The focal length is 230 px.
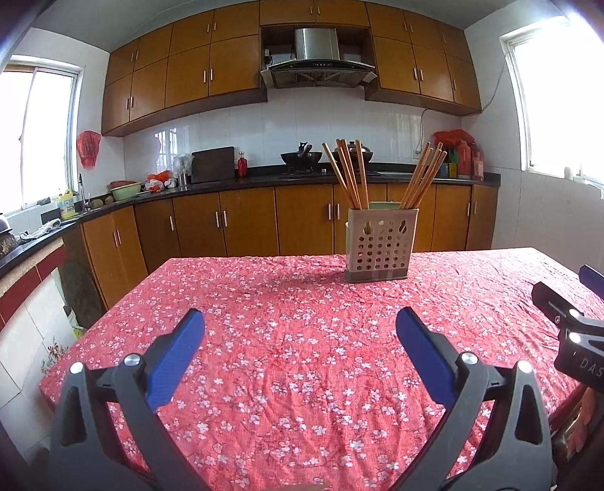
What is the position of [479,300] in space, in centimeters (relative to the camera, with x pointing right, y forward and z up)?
(32.3, 32.0, -9.8)

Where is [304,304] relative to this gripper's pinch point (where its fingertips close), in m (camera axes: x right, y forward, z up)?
(0.006, 0.241, -0.060)

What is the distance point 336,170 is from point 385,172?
1.833 metres

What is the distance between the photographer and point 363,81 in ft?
5.064

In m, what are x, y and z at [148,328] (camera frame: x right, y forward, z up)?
(-0.244, 0.297, -0.131)

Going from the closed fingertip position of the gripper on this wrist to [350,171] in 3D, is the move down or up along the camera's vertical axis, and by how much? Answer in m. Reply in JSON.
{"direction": "up", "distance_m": 0.150}

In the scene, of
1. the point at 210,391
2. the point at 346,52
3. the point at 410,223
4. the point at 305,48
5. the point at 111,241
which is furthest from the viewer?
the point at 346,52

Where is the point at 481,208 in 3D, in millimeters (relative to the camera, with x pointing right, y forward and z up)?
(1521, 1503, 319)

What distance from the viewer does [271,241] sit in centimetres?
157.3

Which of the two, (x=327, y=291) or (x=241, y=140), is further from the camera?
(x=241, y=140)

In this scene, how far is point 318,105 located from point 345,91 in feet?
0.950

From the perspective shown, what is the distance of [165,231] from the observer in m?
1.527

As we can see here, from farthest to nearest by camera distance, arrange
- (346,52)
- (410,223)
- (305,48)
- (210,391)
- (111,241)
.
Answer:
(346,52), (305,48), (111,241), (410,223), (210,391)

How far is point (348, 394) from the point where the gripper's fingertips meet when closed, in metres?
0.146

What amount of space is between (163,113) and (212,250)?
51.10 inches

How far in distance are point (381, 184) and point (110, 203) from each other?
2317 mm

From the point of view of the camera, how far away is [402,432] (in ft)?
0.477

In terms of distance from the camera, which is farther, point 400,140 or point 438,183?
point 400,140

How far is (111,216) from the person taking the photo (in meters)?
1.184

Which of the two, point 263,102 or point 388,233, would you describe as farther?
point 263,102

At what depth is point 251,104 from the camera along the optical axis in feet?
5.756

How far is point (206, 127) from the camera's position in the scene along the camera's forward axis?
1805 millimetres

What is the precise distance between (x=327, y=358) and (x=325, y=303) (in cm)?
12.3

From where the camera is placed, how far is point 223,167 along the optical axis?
73.39 inches

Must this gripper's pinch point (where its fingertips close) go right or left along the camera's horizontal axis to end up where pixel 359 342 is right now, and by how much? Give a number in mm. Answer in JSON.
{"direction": "right", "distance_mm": 76}

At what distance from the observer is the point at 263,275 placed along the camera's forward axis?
0.471 meters

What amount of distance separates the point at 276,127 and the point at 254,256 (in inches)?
44.81
